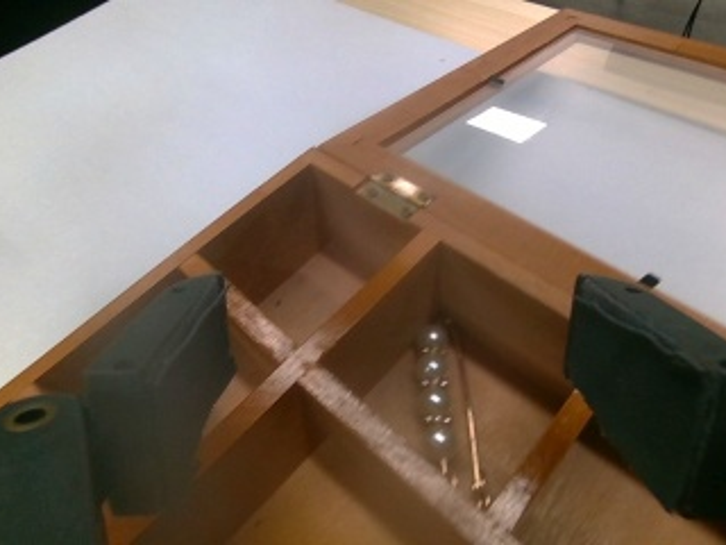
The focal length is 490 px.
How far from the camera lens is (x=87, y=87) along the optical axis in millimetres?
346

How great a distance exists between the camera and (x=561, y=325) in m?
0.14

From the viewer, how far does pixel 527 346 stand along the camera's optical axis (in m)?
0.16

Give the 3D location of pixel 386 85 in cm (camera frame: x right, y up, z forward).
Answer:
(1.4, 11.3, 29.8)

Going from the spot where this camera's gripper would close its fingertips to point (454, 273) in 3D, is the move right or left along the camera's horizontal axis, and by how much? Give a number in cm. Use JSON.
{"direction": "right", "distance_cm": 2.4}

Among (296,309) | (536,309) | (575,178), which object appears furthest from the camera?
(575,178)

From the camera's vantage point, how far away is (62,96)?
34.4 cm

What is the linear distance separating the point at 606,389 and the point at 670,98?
0.720ft

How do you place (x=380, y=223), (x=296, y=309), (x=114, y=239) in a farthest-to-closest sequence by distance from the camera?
1. (x=114, y=239)
2. (x=296, y=309)
3. (x=380, y=223)

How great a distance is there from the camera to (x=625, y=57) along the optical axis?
9.79 inches

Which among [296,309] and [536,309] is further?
[296,309]

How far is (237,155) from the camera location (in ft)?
0.92

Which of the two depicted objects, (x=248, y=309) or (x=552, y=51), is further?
(x=552, y=51)

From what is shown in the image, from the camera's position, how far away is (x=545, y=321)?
5.77 inches

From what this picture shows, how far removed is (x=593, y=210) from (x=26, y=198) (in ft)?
1.00

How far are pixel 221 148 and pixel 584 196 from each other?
0.641 ft

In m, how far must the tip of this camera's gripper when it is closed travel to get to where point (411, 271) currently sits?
0.04

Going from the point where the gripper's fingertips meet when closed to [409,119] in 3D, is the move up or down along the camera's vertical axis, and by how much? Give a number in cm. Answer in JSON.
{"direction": "up", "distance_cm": 7.2}

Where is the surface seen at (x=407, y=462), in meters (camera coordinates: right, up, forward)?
(0.011, -0.046, 0.121)

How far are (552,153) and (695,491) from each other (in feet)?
0.67

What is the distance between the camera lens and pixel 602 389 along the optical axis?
0.08m

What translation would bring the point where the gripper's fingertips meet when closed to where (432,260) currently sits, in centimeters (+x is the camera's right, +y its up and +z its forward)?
(1.6, 1.1, 5.0)

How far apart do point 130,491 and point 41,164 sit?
30.0cm

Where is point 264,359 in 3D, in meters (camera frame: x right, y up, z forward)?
(-0.031, -0.027, 0.154)

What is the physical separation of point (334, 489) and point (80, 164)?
249mm

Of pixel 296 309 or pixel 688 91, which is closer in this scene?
pixel 296 309

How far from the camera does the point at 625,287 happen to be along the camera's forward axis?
0.08 m
